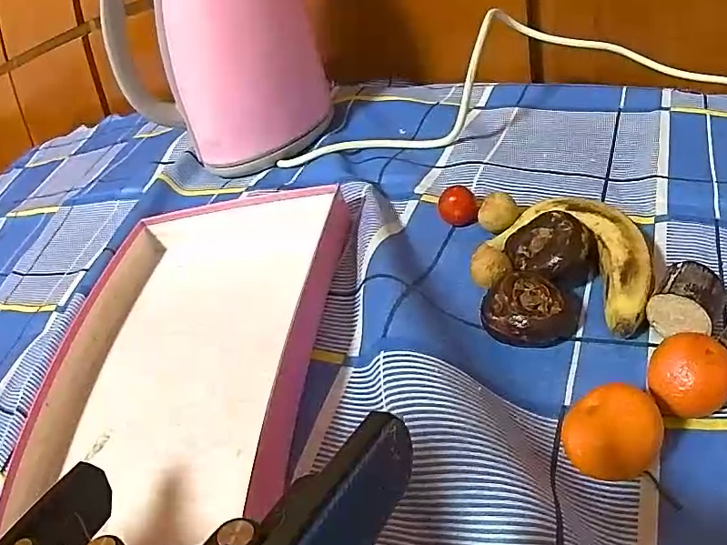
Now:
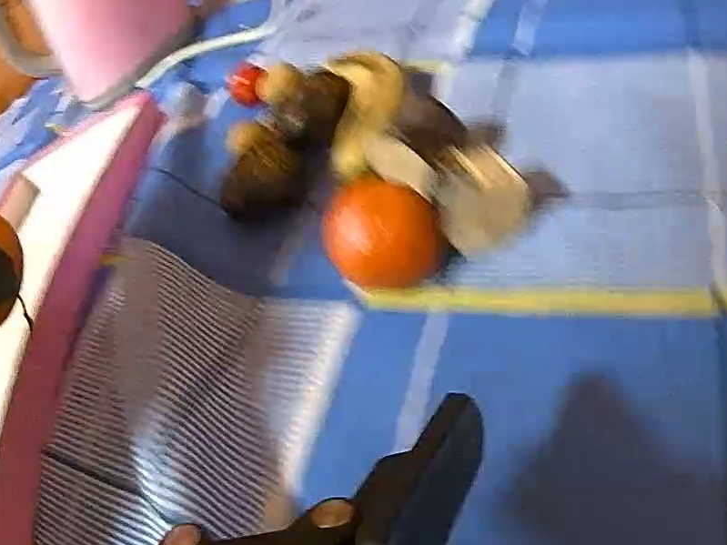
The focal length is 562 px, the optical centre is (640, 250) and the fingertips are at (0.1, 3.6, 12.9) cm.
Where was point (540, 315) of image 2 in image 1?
out of view
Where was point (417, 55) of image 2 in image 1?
[626, 208]
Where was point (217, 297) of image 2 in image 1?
[520, 417]
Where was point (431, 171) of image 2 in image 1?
[715, 326]
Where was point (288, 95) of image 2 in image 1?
[520, 228]
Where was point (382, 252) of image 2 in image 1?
[706, 390]
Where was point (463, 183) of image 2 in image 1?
out of view
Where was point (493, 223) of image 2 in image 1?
out of view
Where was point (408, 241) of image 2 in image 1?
[723, 382]
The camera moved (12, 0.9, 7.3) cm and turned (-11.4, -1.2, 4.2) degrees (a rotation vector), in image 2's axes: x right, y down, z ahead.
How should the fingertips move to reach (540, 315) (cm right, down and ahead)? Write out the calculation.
Match in image 1: out of view, so can't triangulate
Depth ≈ 17.8 cm
Right of the camera = (x − centre x) × depth / focal length = (540 − 640) × 17.8 / 562 = -3.2 cm
Down from the camera = (y − centre y) × depth / focal length = (315 − 250) × 17.8 / 562 = 2.1 cm
From the fingertips = (right, down, depth) − fingertips = (-3.2, 2.1, 17.8) − (0.1, 3.6, 12.9) = (-3.3, -1.5, 4.9) cm
Is that point where the fingertips would close? no
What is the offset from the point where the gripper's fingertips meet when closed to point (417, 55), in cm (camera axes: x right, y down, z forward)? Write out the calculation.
Match in image 1: (626, 208)
Lens distortion: too large to triangulate
Depth ≈ 29.2 cm
Right of the camera ≈ -12.9 cm
Down from the camera ≈ -11.2 cm
From the fingertips = (right, down, depth) − fingertips = (-12.9, -11.2, 29.2) − (0.1, 3.6, 12.9) = (-13.0, -14.8, 16.3) cm
Is that point where the fingertips would close? no
